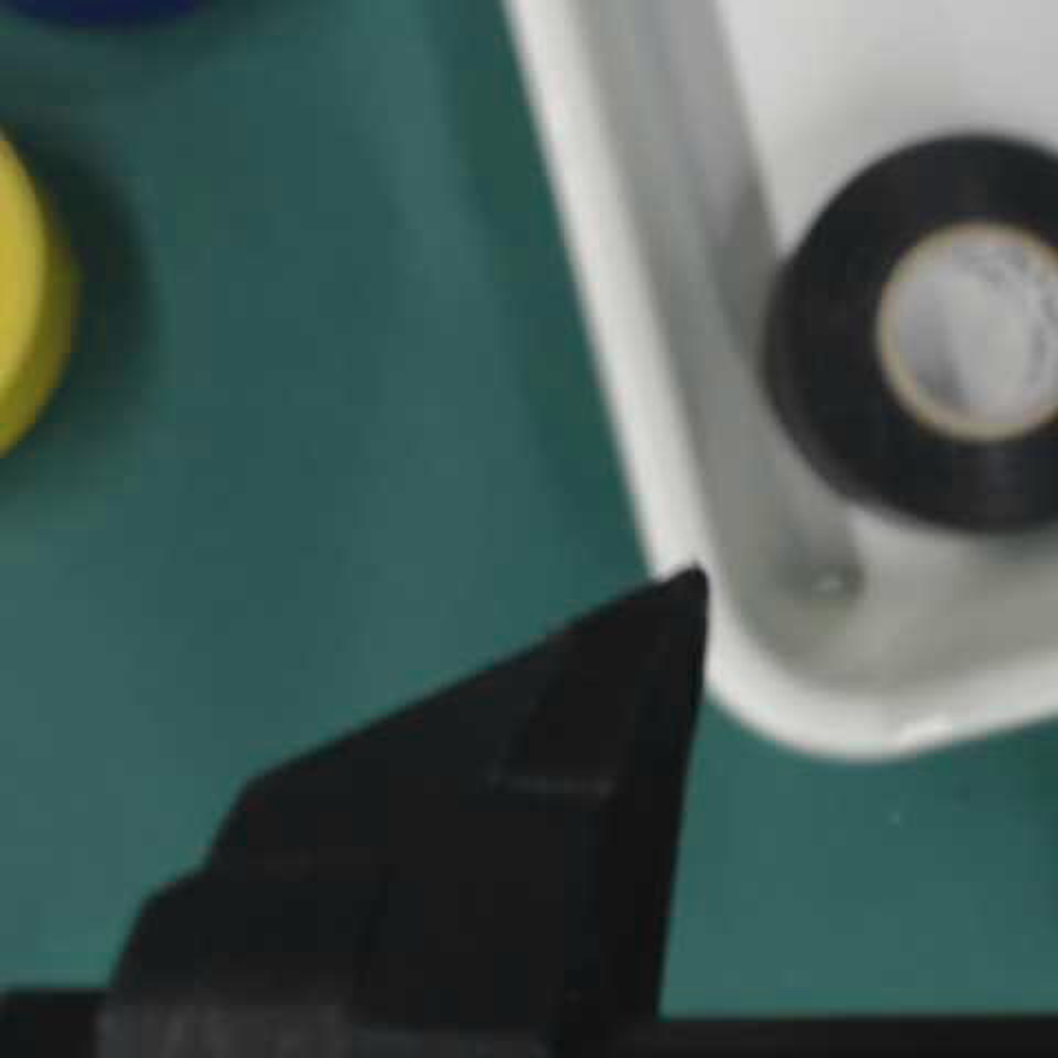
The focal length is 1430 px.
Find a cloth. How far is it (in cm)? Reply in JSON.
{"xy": [333, 441], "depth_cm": 25.6}
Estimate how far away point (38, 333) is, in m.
0.234
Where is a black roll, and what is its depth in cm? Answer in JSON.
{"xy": [970, 331], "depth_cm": 26.0}
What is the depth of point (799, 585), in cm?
26.1
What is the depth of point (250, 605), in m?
0.253
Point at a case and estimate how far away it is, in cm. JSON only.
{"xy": [642, 331], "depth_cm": 21.9}
